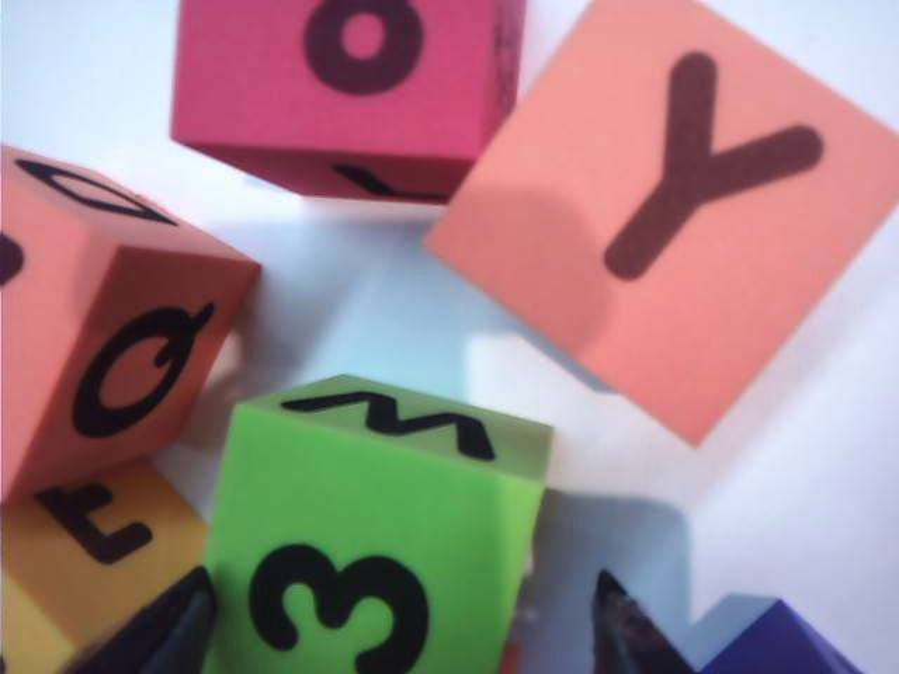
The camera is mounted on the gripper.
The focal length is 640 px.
lateral gap from the gripper to the lime-green cube	left 0.4 centimeters
in-hand camera vertical offset from the tool axis to the lime-green cube	up 0.9 centimeters
the lime-green cube camera depth	9.8 centimeters
